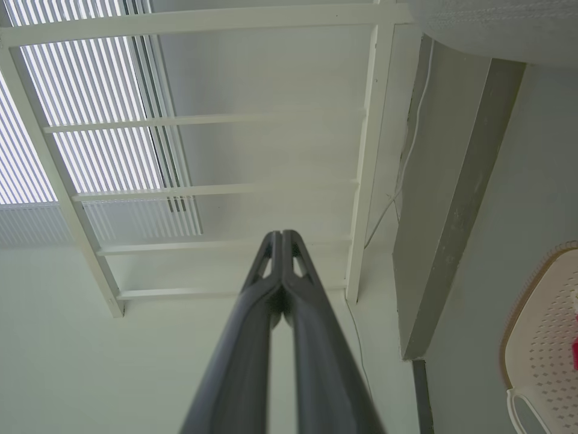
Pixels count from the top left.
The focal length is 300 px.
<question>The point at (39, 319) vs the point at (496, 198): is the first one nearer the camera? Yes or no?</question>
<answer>no</answer>
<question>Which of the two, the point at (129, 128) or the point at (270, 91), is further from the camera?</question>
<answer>the point at (270, 91)</answer>
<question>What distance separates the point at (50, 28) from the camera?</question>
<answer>59.8 cm</answer>
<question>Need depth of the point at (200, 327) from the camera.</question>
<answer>101.5 cm</answer>
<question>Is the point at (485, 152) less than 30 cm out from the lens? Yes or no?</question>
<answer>no</answer>
